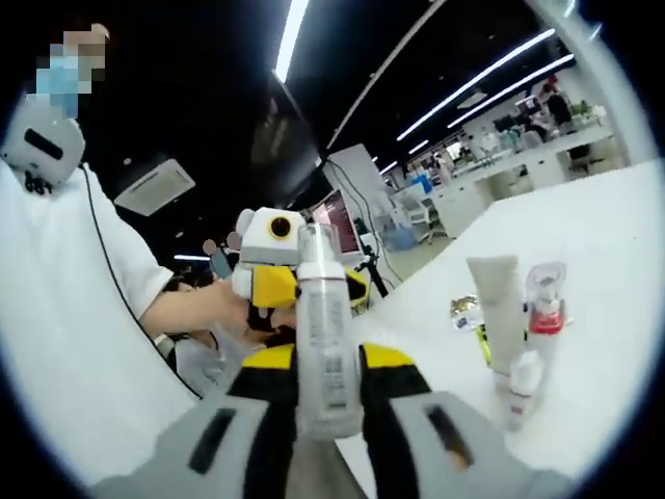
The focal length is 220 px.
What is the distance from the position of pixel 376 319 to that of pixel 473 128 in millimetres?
5714

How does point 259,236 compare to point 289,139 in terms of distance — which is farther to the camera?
point 289,139

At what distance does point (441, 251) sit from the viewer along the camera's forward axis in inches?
106.22

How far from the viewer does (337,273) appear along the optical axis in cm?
11.9

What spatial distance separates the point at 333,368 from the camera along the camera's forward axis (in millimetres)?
87

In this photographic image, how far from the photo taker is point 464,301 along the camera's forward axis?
39.7 cm

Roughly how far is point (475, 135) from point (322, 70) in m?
4.13

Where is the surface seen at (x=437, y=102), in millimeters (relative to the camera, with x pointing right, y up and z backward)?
(2338, 3171, -3529)

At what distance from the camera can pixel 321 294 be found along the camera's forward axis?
0.11 meters

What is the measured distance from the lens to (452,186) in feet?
8.39

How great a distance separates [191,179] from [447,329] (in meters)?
3.21

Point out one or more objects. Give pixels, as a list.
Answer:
- small white bottle [523, 387]
- tall clear pump bottle [324, 333]

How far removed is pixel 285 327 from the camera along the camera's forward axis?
224 mm

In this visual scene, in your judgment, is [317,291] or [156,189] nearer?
[317,291]

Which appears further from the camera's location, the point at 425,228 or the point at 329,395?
the point at 425,228

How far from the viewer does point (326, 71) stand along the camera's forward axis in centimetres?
208.9

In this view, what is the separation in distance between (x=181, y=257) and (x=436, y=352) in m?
5.24

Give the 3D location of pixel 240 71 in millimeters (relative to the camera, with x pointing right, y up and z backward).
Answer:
(-874, 1720, -1456)
